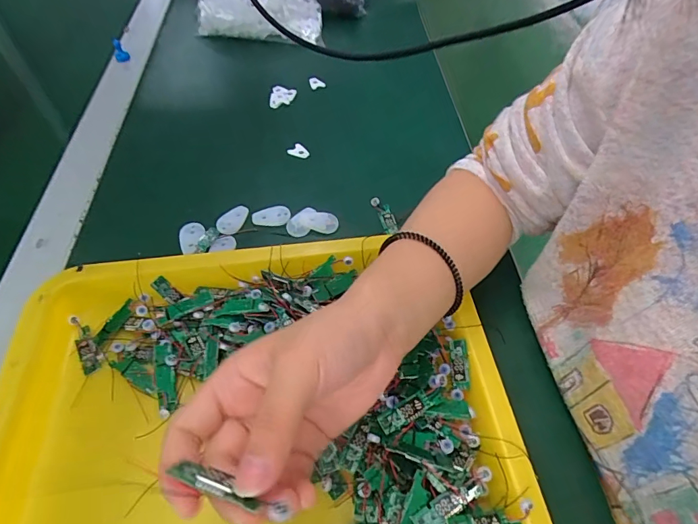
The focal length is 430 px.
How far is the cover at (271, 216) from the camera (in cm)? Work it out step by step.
Opposite edges: (251, 219), (291, 214)
Physical size ≈ 3.8 cm
Size in the image = √((291 - 251)² + (219 - 214)²) = 40 px
Distance from the camera = focal length × physical size / size in the image = 430 × 3.8 / 40 = 40.9 cm
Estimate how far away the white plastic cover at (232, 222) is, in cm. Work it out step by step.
Opposite edges: (219, 231), (248, 209)
Physical size ≈ 3.5 cm
Size in the image = √((248 - 219)² + (231 - 209)²) = 36 px
Distance from the camera = focal length × physical size / size in the image = 430 × 3.5 / 36 = 41.8 cm
